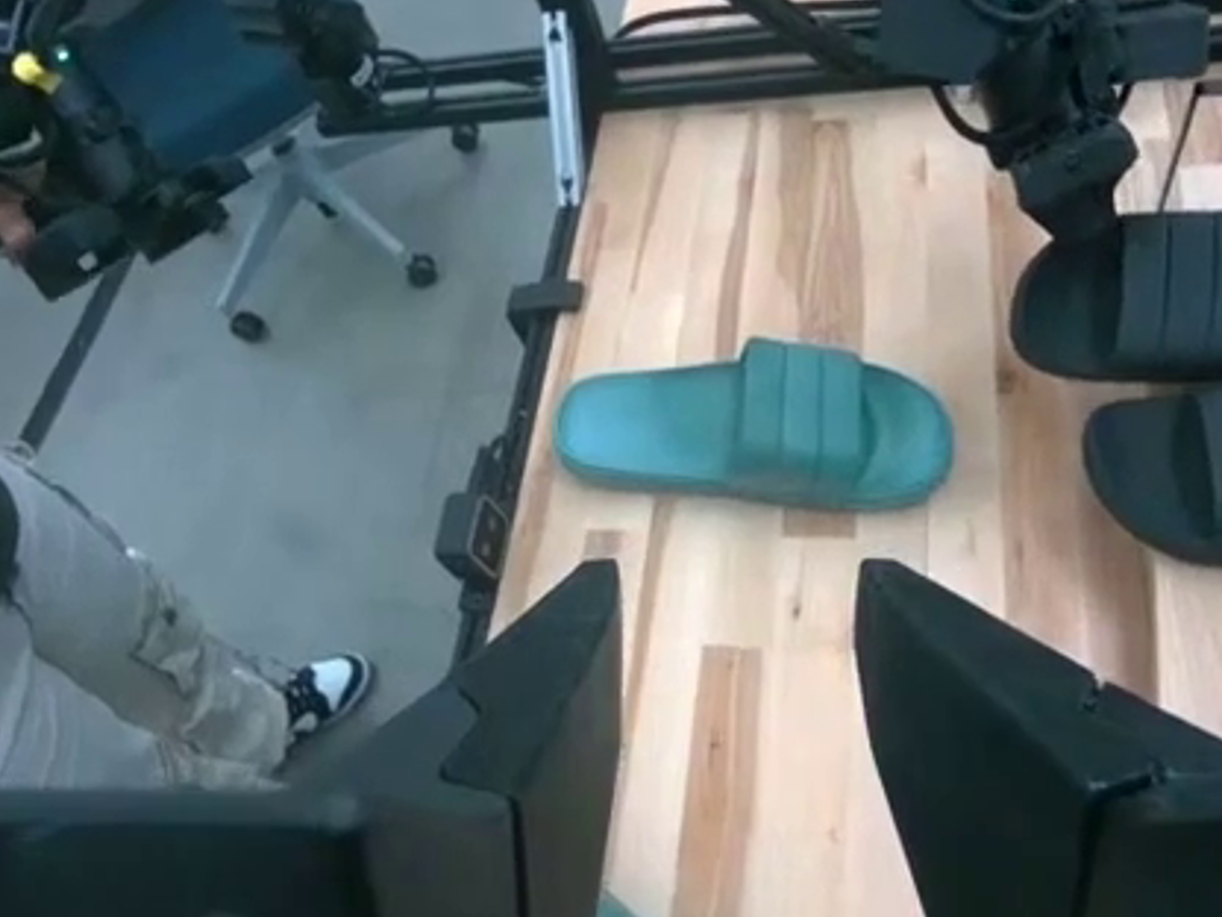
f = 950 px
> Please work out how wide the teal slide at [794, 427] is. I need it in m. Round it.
about 0.10 meters
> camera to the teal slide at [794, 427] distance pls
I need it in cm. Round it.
about 58 centimeters
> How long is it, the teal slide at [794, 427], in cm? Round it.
about 26 centimeters
